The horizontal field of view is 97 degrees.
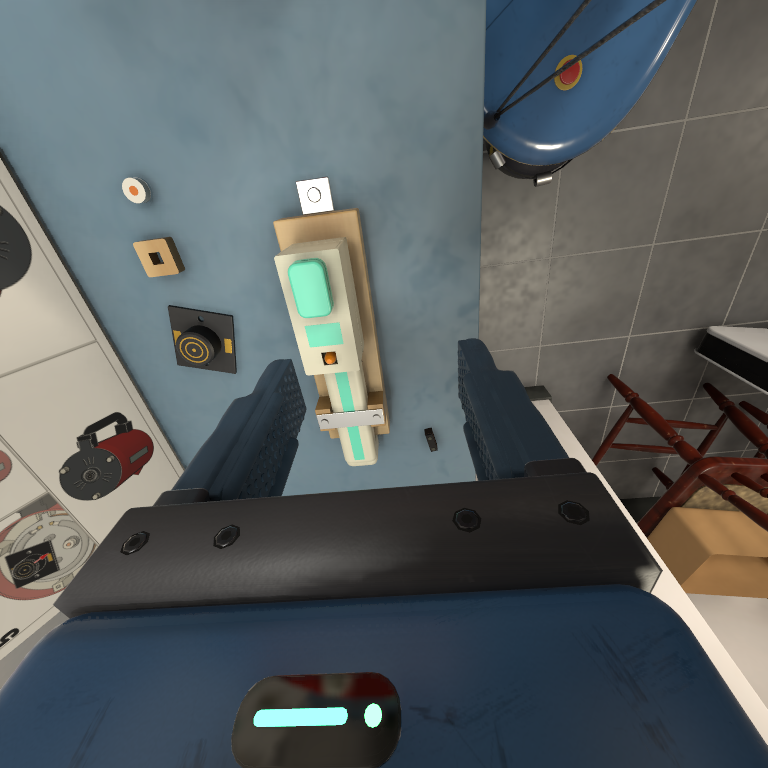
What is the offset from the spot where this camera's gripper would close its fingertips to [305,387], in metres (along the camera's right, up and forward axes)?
(-0.074, -0.007, 0.181)

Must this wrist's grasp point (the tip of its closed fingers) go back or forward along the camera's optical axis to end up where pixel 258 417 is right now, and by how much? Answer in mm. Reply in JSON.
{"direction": "back", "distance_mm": 41}

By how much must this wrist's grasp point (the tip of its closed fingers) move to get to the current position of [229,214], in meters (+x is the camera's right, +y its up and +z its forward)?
(-0.113, 0.124, 0.102)

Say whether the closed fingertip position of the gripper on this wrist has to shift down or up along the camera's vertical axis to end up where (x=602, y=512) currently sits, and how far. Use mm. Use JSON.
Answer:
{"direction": "down", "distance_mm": 25}

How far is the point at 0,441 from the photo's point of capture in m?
0.259

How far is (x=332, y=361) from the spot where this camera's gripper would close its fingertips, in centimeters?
9.4

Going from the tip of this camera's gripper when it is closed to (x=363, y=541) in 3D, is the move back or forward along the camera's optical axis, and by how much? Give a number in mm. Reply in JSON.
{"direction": "back", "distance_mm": 96}

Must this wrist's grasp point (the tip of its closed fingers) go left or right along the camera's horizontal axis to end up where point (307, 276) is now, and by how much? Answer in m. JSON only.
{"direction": "left", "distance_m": 0.042}

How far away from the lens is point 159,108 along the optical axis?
0.732ft

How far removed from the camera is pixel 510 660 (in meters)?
0.041

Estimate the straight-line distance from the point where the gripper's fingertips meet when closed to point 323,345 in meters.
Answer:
0.095

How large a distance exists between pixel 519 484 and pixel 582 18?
0.866 m

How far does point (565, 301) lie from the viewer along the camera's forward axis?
1.095 metres

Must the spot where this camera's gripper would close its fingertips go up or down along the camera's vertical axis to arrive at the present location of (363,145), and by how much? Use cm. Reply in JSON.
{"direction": "up", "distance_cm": 15.9}

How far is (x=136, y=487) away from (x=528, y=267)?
3.560 ft

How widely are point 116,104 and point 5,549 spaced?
1.127ft

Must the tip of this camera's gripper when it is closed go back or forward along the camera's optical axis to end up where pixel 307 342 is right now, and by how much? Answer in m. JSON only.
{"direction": "forward", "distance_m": 0.083}

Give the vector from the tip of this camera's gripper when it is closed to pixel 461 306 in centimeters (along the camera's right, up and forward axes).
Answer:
(6.9, 6.3, 13.6)

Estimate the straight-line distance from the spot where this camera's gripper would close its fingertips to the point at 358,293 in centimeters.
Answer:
13.1

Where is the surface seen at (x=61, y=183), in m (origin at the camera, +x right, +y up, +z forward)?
(-0.233, 0.145, 0.246)
